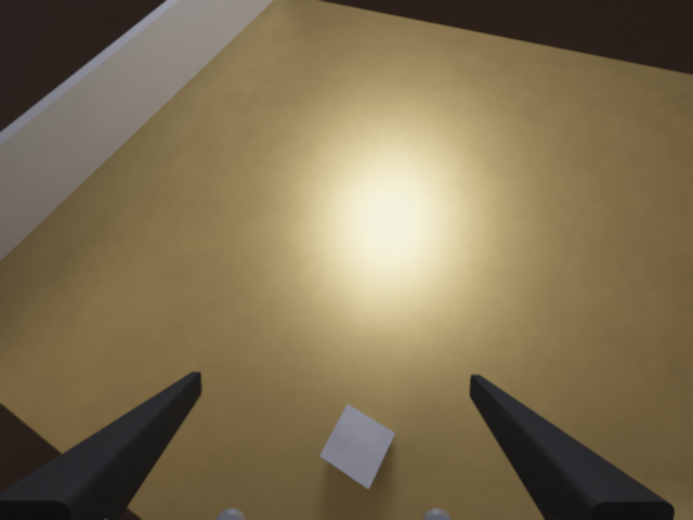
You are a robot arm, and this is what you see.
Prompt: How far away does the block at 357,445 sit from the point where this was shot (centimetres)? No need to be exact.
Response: approx. 31 cm

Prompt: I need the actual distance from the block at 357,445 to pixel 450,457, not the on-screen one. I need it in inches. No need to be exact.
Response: approx. 4 in

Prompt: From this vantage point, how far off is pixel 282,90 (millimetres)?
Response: approx. 622 mm

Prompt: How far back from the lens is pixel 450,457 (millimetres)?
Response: approx. 344 mm

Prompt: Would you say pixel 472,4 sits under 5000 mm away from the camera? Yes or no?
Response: yes

